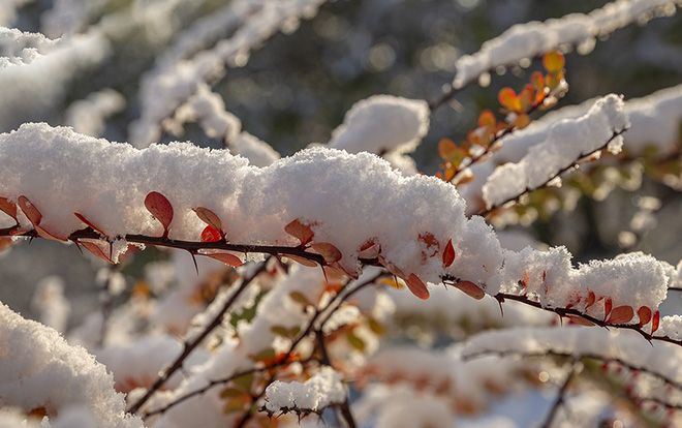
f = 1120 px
Operator: The red leaf at 159,209 vs the cluster of leaves at 510,122, which is nearer the lens?
Robot: red leaf
Operator: Tell me: the point at 413,243 or the branch at 196,339, which is nearer the camera?
Robot: point at 413,243
Operator: Give the depth of the point at 331,236 relative to the camera. Give it in inches. Leave out the unit.
Robot: 16.1
Operator: If I drew a straight line from the branch at 196,339 to the red leaf at 159,209, how long would it be, in inches? Leave out the unit.
Robot: 7.2
Operator: 40 in — is the point at 225,240 closer than that to the camera? (yes/no)
Robot: Yes
Operator: Checking: how far is the point at 315,240 from my camera right now, in inches? Leave out the unit.
Robot: 16.1
